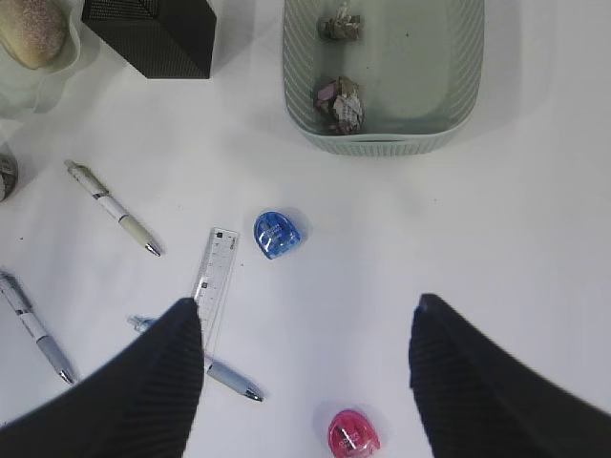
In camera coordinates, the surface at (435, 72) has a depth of 44 centimeters.
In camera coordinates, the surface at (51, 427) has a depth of 7 centimeters.
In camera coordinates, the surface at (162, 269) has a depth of 46 centimeters.
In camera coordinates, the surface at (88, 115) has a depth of 51 centimeters.
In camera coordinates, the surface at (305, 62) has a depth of 45 centimeters.
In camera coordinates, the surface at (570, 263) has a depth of 39 centimeters.
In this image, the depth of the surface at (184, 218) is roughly 46 centimeters.
